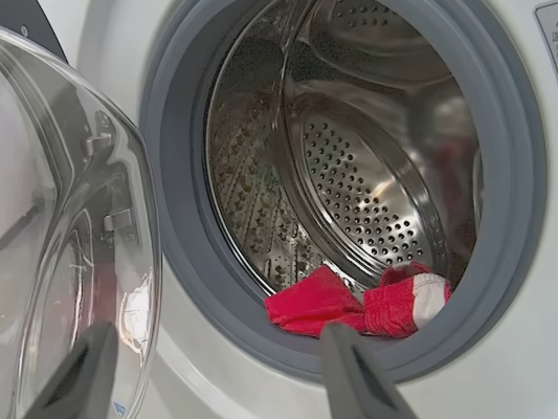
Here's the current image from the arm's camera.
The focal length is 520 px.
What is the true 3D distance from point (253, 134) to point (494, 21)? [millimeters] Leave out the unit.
430
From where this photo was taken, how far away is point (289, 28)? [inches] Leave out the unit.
26.5
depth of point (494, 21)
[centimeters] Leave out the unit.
28.8
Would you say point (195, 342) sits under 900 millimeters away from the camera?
yep
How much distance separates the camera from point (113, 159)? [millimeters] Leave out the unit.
286
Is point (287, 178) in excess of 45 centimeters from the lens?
yep
